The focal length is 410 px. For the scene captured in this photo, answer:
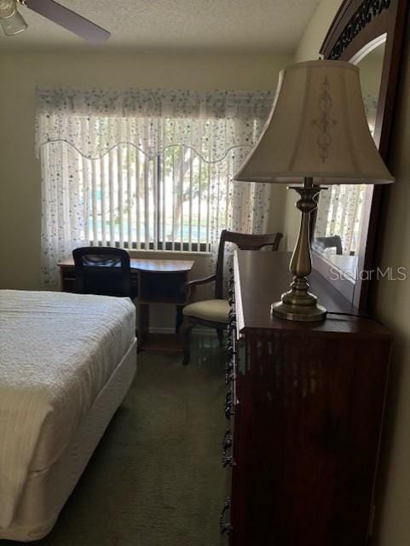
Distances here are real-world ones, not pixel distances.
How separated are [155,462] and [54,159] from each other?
279cm

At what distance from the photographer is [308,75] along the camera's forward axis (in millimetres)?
980

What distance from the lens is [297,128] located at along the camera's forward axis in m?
0.97

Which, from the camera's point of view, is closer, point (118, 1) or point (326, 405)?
point (326, 405)

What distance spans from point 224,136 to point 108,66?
1.20 m

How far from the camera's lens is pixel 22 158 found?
12.4ft

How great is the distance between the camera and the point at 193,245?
3.87 m

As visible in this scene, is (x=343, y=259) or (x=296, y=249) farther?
(x=343, y=259)

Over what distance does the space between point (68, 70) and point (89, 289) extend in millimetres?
1989

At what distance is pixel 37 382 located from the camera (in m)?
1.48

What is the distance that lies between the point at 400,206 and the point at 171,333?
3.11 meters

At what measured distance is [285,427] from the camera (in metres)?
1.09

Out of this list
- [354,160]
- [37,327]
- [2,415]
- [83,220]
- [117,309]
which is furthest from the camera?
[83,220]

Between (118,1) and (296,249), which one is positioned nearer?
(296,249)

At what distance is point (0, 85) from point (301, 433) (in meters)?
3.96

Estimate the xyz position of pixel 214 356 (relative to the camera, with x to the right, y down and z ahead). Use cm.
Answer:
(8, 71, 349)

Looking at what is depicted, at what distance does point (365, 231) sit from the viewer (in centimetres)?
119

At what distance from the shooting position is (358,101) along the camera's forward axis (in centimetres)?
99

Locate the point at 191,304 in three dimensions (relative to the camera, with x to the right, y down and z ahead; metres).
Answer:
(-0.11, 0.26, 3.43)

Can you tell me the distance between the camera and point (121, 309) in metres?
2.43

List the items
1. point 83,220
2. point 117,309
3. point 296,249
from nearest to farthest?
point 296,249
point 117,309
point 83,220

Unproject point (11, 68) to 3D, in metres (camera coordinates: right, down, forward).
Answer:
(-1.73, -1.82, 3.66)

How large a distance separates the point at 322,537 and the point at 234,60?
11.4ft
